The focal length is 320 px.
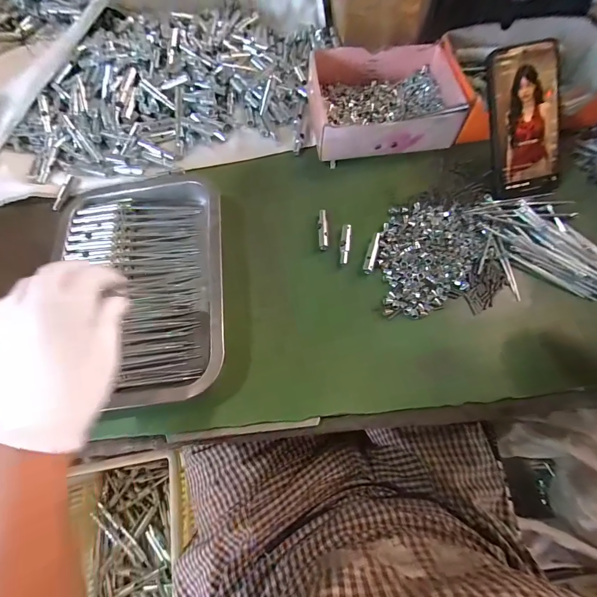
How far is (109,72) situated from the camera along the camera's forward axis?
42.3cm

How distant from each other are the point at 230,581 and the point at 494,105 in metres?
0.61

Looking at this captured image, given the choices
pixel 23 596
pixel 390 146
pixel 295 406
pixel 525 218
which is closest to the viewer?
pixel 23 596

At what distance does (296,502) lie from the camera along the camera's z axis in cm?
39.7

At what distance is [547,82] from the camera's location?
1.130 feet

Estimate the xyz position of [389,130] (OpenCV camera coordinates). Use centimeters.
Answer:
(10.8, -20.0, 37.5)

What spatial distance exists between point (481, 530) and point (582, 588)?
350 millimetres

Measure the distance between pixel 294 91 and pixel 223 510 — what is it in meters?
0.57

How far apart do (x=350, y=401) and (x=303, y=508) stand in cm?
18.7

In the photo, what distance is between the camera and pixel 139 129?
42.9cm

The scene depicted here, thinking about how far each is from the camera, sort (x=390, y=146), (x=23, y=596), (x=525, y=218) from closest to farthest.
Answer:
(x=23, y=596) → (x=525, y=218) → (x=390, y=146)

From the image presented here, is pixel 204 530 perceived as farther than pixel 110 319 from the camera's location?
Yes

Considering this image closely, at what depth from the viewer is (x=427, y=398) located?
317 mm

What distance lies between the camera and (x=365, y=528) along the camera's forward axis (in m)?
0.34

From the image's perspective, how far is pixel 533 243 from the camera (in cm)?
35.2

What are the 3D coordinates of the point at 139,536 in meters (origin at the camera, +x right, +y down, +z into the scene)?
(-0.368, 0.550, 0.729)

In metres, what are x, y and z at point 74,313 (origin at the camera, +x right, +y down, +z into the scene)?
(-0.161, 0.011, 0.227)

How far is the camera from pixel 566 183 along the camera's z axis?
37.8 centimetres

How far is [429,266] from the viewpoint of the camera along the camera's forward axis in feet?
1.14

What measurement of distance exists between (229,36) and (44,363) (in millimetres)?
502

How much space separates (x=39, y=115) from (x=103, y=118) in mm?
86

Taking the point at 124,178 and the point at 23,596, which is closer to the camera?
the point at 23,596

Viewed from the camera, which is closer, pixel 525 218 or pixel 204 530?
pixel 525 218
